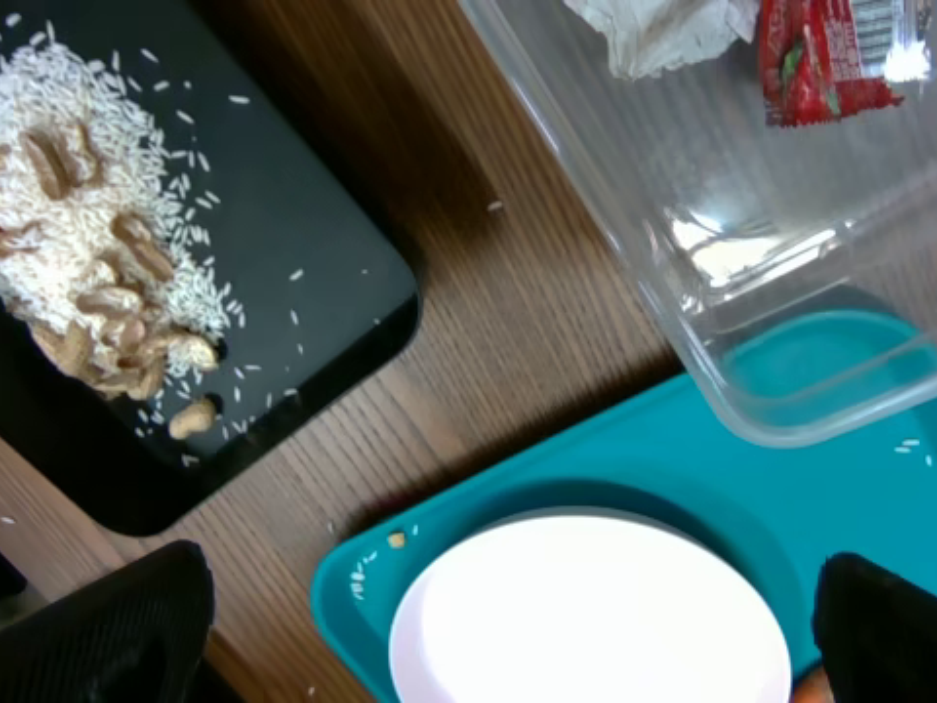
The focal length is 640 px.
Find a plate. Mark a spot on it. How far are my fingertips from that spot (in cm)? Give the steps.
Where the fingertips would meet: at (508, 577), depth ≈ 9.5 cm
Plate: at (594, 616), depth ≈ 30.3 cm
Ahead = object depth − fingertip depth = 30.3 − 9.5 = 20.8 cm
Right of the fingertips ≈ 3.9 cm
Down from the fingertips ≈ 9.2 cm
Total distance = √(ahead² + right² + down²) = √(20.8² + 3.9² + 9.2²) = 23.1 cm
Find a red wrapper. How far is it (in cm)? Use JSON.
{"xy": [834, 47], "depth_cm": 19.0}
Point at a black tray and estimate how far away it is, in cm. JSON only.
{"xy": [311, 293], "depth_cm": 26.4}
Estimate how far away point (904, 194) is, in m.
0.226
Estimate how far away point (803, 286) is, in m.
0.241
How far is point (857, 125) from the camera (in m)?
0.220
